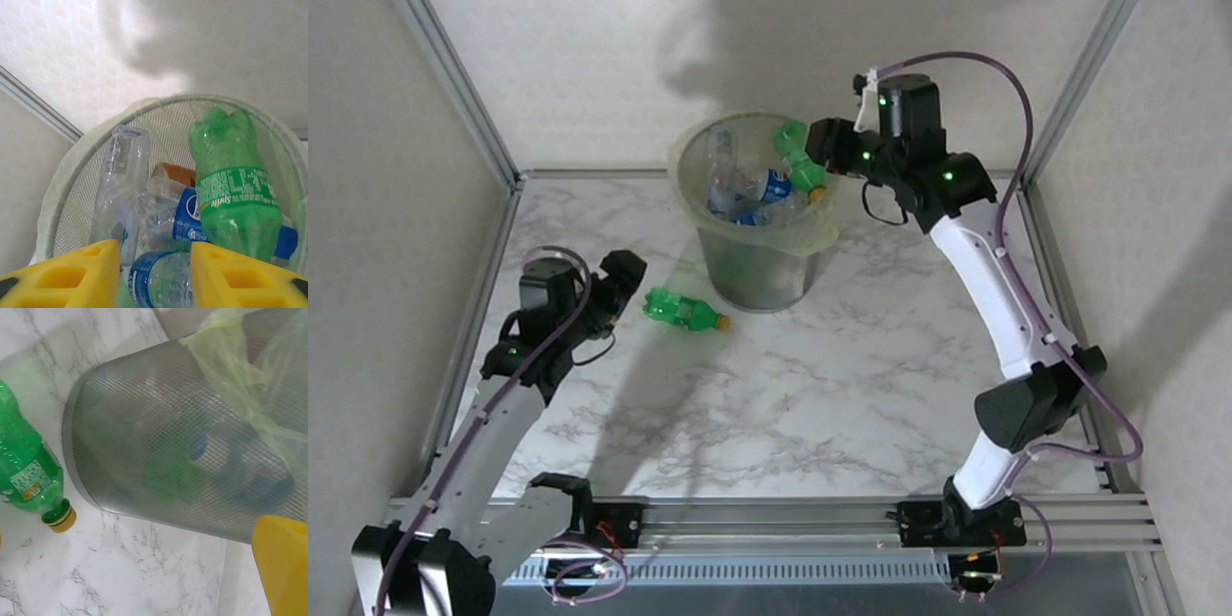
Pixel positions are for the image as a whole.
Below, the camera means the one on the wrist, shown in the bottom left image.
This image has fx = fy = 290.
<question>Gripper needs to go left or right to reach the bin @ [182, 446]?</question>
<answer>Right</answer>
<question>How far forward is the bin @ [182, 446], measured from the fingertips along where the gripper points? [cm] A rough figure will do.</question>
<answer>About 14 centimeters</answer>
